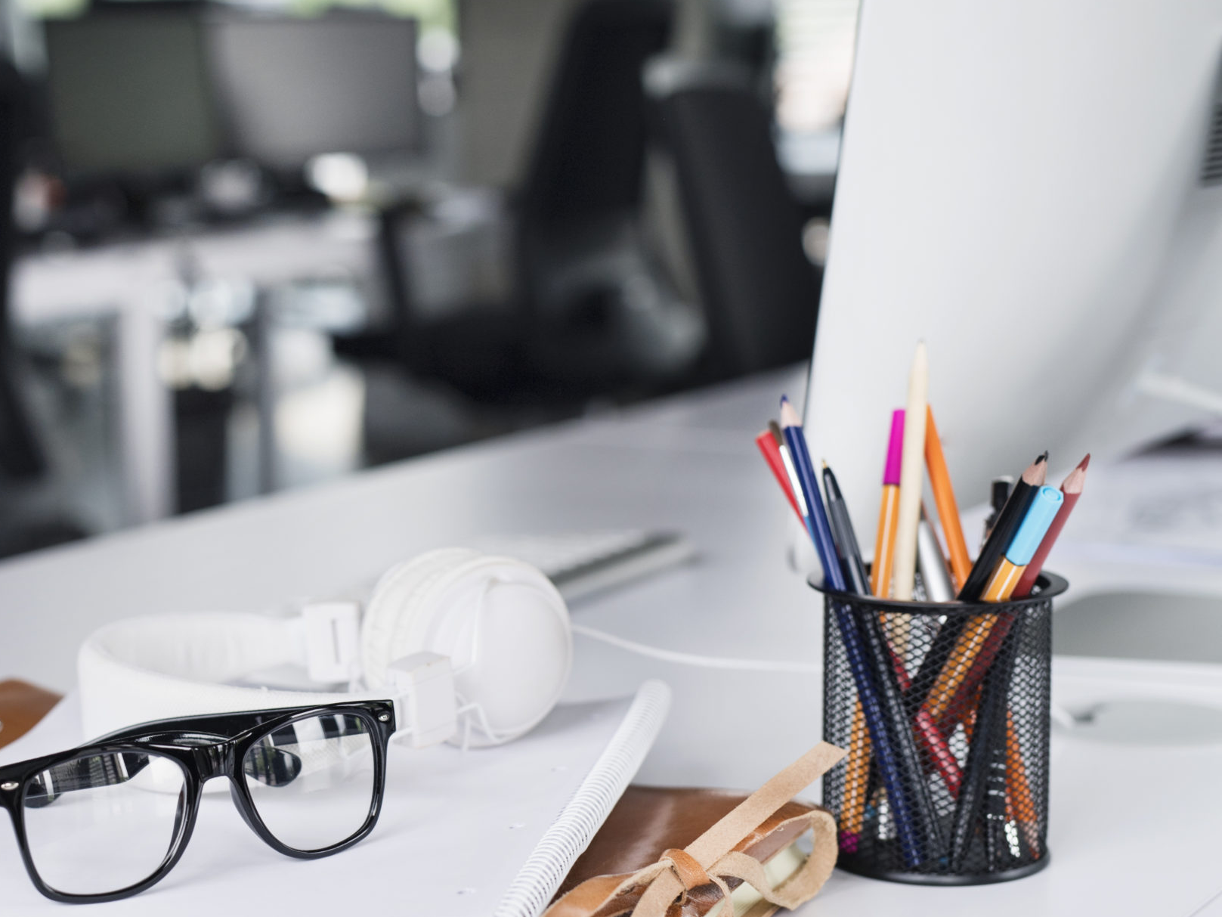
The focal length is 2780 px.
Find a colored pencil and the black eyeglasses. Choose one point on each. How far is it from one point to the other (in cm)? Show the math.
Colored pencil: at (864, 667), depth ≈ 93.8 cm
Black eyeglasses: at (164, 774), depth ≈ 92.5 cm
Difference across the image ≈ 23.8 cm
Depth difference = 93.8 − 92.5 = 1.3 cm
Total distance = √(difference across the image² + depth difference²) = √(23.8² + 1.3²) = 23.8 cm
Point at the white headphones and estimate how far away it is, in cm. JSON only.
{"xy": [393, 650], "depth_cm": 100.1}
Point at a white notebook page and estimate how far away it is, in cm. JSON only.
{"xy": [257, 887], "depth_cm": 86.7}
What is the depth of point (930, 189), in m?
1.080
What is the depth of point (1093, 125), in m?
1.144
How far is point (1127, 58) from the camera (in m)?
1.143
